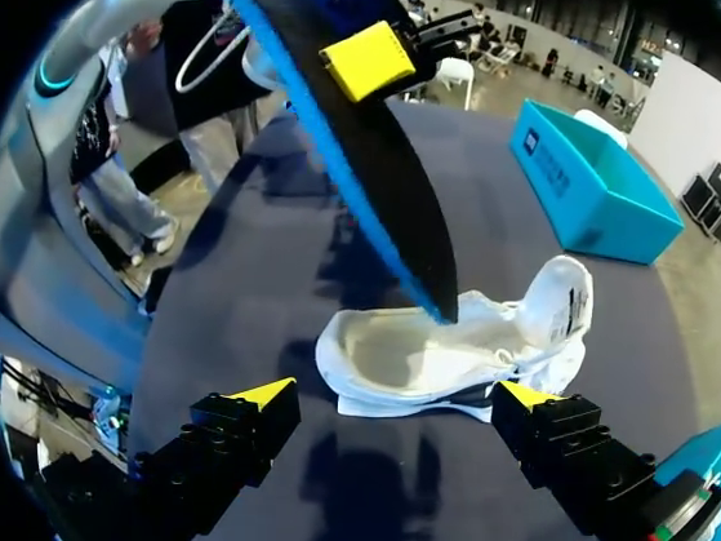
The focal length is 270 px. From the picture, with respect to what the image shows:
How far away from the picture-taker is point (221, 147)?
2.393 feet

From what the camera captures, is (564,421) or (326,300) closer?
(564,421)

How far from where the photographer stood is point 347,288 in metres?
0.336

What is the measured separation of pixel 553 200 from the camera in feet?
1.282

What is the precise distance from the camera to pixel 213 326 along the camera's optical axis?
30.9 centimetres

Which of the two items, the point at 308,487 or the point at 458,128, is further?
the point at 458,128

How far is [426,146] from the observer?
0.544 metres

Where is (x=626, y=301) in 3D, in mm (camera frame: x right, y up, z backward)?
(460, -47, -301)

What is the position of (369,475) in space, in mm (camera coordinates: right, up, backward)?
(2, -199, -210)

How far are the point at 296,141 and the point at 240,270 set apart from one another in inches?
14.34

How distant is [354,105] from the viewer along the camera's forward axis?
0.241ft

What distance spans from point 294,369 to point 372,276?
0.489 ft

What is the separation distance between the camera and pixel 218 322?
31.3 cm

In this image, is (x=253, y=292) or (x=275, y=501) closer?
(x=275, y=501)

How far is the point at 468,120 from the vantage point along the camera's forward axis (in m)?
0.653

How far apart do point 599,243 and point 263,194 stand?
60.0 centimetres

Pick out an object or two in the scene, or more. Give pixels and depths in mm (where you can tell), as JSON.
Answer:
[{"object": "insole", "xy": [368, 162]}, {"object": "shoe", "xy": [431, 347], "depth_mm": 252}]

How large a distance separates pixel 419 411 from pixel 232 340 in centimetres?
23.0
